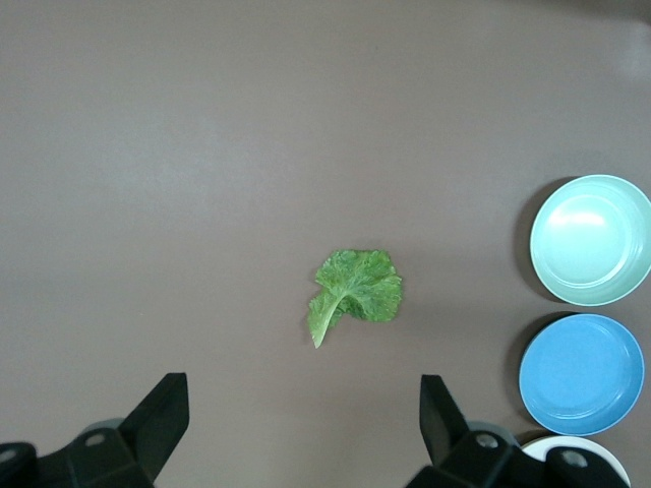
Range to the blue plate? I need it in millimetres. Answer in a sentence.
Answer: The z-distance from the camera to the blue plate is 627 mm.
Locate a mint plate and estimate the distance from the camera (millimetres).
Answer: 541,244, 599 mm
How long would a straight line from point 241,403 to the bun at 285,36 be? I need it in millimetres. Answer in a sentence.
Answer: I don't see the bun anywhere in the frame.
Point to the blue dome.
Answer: I don't see the blue dome anywhere in the frame.
